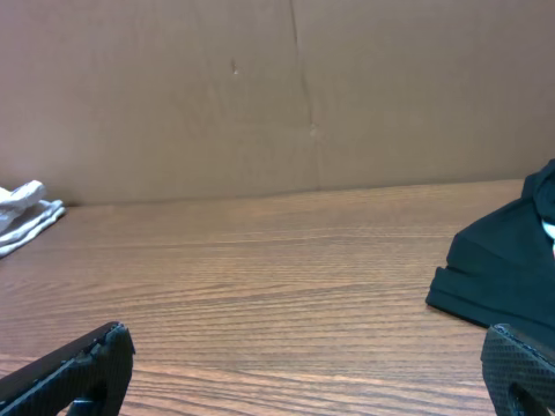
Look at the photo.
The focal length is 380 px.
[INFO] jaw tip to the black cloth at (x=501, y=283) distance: 33 cm.
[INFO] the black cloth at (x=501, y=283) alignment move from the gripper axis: Right by 19 cm and down by 15 cm.
